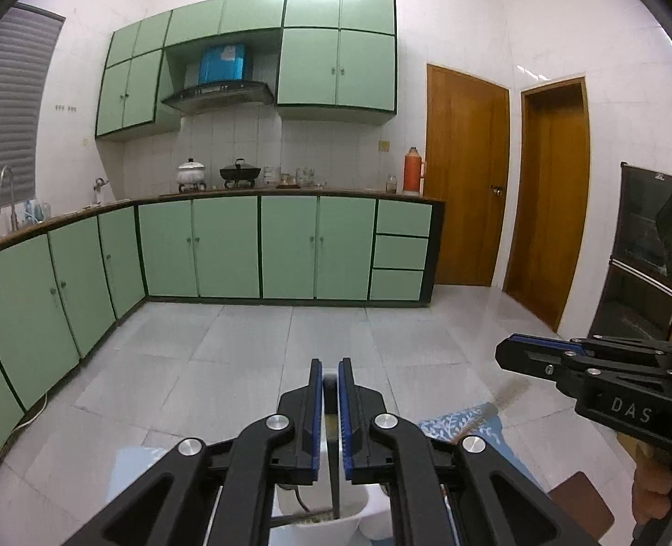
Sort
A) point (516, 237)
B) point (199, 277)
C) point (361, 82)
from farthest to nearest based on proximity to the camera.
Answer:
point (516, 237), point (199, 277), point (361, 82)

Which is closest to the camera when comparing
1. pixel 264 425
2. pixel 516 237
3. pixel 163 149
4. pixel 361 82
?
pixel 264 425

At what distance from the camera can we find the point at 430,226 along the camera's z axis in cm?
180.6

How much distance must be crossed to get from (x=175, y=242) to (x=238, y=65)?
1.387 metres

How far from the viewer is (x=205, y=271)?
181.6 centimetres

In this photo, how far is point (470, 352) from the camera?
4.832 feet

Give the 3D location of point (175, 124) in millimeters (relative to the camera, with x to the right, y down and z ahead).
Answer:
(-1298, -1251, 1828)

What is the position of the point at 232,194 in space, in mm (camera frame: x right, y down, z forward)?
(-651, -503, 1669)

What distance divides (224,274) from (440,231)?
1498 mm

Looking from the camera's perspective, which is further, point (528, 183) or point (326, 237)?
point (528, 183)

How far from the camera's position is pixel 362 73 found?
5.058ft

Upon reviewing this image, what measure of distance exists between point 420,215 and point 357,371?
1.074 m

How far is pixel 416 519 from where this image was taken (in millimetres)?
38

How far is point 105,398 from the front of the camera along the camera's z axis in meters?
0.866

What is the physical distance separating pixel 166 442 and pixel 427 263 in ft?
5.955

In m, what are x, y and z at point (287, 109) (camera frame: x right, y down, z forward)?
(-0.318, -1.115, 1.673)

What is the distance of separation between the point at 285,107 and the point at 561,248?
2.373 m

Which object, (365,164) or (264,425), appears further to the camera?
(365,164)

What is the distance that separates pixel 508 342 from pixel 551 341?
0.028 meters

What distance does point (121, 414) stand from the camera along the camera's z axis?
2.693 ft

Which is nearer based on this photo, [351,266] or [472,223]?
[351,266]

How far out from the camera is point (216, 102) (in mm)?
1728

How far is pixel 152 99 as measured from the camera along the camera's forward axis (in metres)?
1.459
